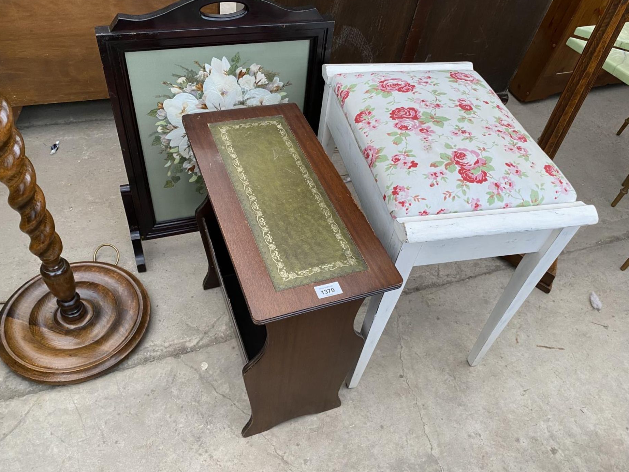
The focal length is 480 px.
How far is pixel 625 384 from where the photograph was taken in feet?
5.42

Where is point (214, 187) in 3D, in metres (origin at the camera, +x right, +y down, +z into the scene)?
(-0.24, -0.11, 1.14)

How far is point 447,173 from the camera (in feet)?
3.67

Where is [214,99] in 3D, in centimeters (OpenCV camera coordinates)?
(-30, -41, 146)

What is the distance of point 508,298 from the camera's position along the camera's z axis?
139 cm

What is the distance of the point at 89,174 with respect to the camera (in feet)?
6.62

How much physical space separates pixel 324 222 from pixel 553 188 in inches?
21.8

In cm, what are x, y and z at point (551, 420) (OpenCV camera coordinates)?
(75, 58, 153)

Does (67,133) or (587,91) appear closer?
(587,91)

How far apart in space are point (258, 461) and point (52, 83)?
1.70 metres

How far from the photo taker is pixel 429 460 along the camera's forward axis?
4.62 ft

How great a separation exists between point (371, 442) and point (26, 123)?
6.61ft

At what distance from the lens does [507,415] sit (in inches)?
60.1

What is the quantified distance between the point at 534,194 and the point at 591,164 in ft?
5.43

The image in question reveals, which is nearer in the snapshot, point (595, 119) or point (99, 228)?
point (99, 228)

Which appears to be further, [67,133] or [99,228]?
[67,133]

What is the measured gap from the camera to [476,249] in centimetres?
117

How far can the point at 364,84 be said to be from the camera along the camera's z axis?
4.43ft

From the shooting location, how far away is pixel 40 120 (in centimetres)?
222

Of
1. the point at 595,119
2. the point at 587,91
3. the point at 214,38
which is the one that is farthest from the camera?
the point at 595,119

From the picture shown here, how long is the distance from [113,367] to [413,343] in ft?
3.20

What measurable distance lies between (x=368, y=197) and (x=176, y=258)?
0.88m

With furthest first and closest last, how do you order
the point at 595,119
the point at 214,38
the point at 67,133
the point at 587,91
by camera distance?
the point at 595,119, the point at 67,133, the point at 587,91, the point at 214,38
